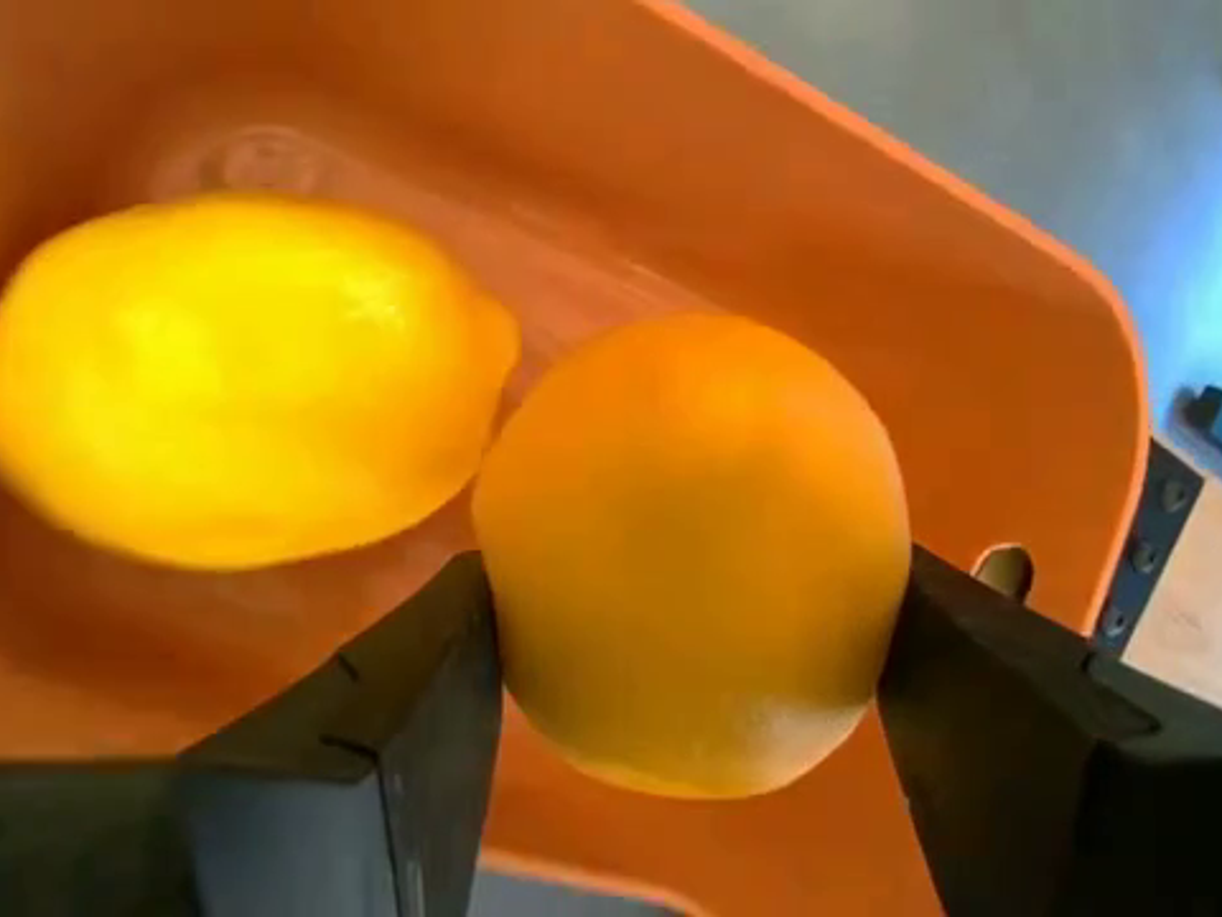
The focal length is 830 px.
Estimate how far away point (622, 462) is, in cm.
8.5
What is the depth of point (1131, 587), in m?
0.253
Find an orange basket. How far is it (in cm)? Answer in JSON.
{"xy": [991, 304], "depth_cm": 15.5}
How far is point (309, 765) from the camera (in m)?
0.057
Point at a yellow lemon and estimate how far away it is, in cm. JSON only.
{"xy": [227, 378], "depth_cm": 13.3}
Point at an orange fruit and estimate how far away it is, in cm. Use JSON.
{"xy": [691, 551], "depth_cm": 8.4}
